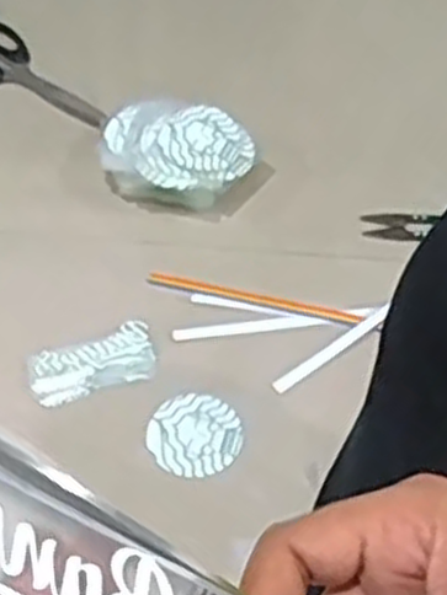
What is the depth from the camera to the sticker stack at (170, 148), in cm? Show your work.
Edge pixels: (99, 154), (257, 154)
True size across the line of sight ≈ 13.3 cm
Size in pixels = 257 - 99 = 158 px
Focal length ≈ 960 px
Distance = focal length * true size / size in pixels = 960 * 13.3 / 158 = 80.8 cm
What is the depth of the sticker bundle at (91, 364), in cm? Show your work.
Edge pixels: (28, 385), (154, 345)
True size across the line of sight ≈ 10.0 cm
Size in pixels = sqrt((154 - 28)^2 + (385 - 345)^2) = 132 px
Distance = focal length * true size / size in pixels = 960 * 10.0 / 132 = 72.7 cm
